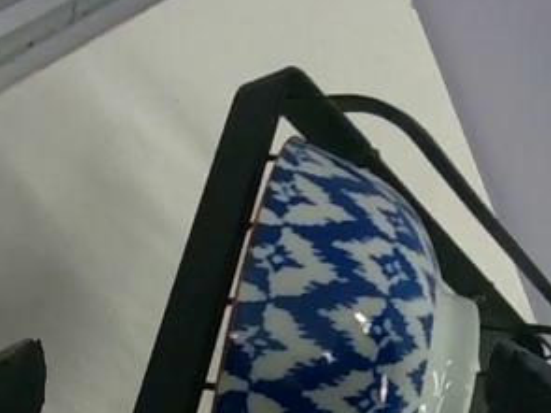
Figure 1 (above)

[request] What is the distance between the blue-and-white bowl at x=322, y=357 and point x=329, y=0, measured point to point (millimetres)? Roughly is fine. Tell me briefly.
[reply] Close to 382 millimeters.
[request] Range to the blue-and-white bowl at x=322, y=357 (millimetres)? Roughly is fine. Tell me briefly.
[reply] Approximately 147 millimeters.
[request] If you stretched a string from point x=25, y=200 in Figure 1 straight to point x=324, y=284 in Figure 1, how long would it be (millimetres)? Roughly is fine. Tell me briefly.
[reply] Around 175 millimeters.
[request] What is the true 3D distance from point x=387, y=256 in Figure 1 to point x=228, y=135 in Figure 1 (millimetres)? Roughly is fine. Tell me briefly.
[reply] Somewhere around 68 millimeters.
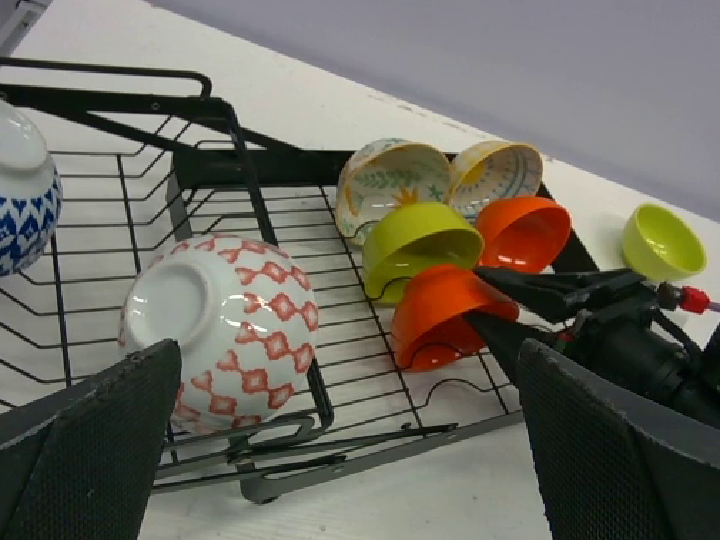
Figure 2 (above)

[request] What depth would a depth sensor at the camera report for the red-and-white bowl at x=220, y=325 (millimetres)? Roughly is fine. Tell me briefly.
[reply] About 264 millimeters.
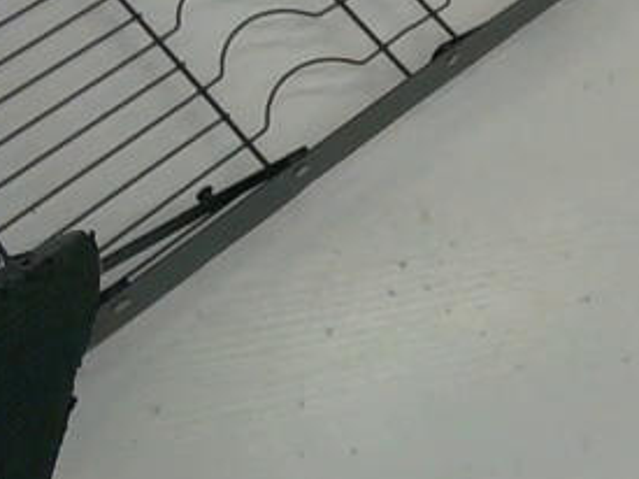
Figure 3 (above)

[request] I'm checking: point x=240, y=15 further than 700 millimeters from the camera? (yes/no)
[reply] no
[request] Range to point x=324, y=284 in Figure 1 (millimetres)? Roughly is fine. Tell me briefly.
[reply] Close to 151 millimeters.
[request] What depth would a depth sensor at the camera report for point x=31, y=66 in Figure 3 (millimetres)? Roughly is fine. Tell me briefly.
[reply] It's about 448 millimeters away.
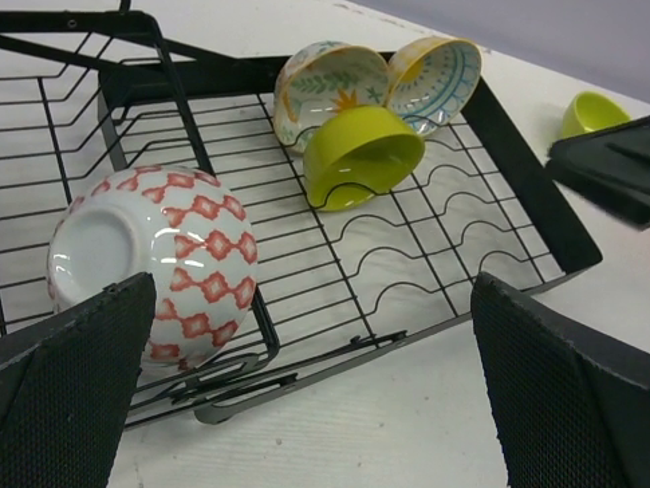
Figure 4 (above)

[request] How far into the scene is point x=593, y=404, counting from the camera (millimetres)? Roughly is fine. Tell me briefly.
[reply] I'd say 74 millimeters.
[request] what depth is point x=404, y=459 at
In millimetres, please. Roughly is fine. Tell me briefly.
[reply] Estimated at 416 millimeters.
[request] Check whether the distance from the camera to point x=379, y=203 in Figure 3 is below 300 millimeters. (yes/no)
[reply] no
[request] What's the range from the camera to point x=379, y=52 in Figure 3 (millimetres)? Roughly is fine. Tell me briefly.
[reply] Around 471 millimeters.
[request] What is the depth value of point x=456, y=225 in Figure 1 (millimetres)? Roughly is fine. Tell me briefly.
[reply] 577 millimeters or so.
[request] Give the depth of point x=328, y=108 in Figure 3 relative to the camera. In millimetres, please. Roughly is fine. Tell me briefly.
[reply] 458 millimeters.
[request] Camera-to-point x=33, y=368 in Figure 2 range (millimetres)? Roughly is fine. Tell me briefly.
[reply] 380 millimeters.
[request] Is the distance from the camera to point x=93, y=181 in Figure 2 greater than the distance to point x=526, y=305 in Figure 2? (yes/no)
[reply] yes
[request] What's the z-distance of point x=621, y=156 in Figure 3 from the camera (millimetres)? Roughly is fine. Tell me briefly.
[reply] It's roughly 489 millimeters from the lens.
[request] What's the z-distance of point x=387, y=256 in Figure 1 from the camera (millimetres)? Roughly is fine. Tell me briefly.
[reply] The camera is 161 millimeters from point x=387, y=256 in Figure 1.
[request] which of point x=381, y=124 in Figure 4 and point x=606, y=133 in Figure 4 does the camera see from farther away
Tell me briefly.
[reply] I'd go with point x=381, y=124 in Figure 4.
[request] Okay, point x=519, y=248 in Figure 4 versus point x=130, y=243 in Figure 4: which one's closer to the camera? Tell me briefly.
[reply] point x=130, y=243 in Figure 4
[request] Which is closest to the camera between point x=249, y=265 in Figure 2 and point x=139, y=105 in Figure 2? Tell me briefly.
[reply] Point x=249, y=265 in Figure 2 is nearer.
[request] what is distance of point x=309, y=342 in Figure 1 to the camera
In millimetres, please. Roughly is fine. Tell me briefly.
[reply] 146 millimeters.
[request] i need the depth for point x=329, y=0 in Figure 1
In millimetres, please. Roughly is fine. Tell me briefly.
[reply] Somewhere near 490 millimeters.
